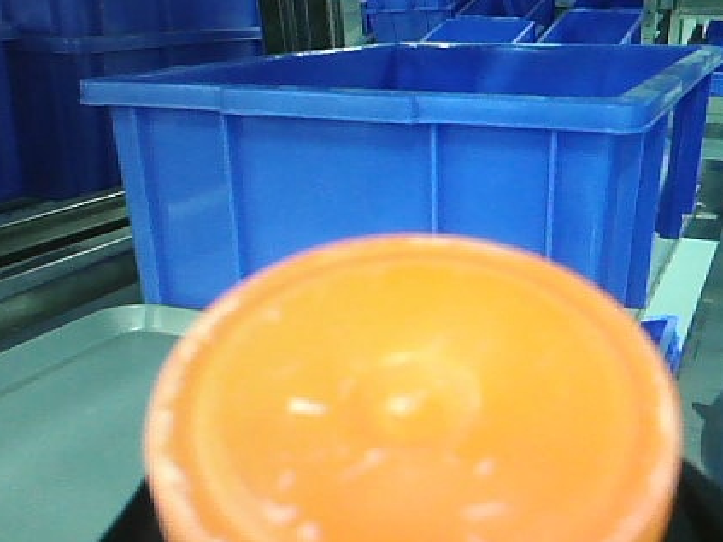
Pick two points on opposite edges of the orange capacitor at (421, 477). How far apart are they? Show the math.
True size ≈ 4.7 cm
Endpoints: (147, 477), (677, 477)
Size in pixels = 677 − 147 = 530 px
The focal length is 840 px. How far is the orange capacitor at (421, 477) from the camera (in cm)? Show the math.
Distance = focal length × true size ÷ size in pixels = 840 × 4.7 ÷ 530 = 7.4 cm
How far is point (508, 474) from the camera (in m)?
0.073
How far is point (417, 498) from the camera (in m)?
0.071
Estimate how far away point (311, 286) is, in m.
0.089
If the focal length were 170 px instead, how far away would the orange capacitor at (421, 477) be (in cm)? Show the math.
Distance = focal length × true size ÷ size in pixels = 170 × 4.7 ÷ 530 = 1.5 cm
